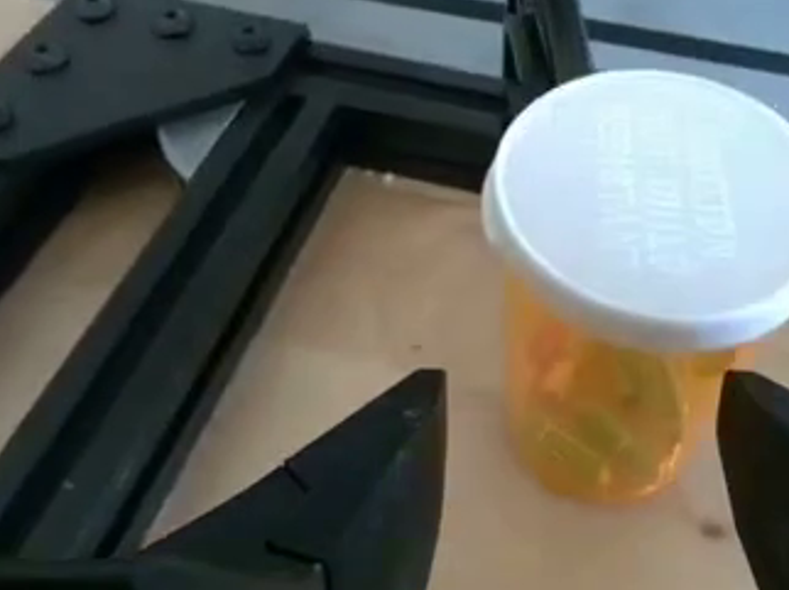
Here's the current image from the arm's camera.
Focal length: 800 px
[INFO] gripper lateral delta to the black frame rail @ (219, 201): 6.8 centimeters left.
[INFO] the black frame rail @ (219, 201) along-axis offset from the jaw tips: 5.8 centimeters.
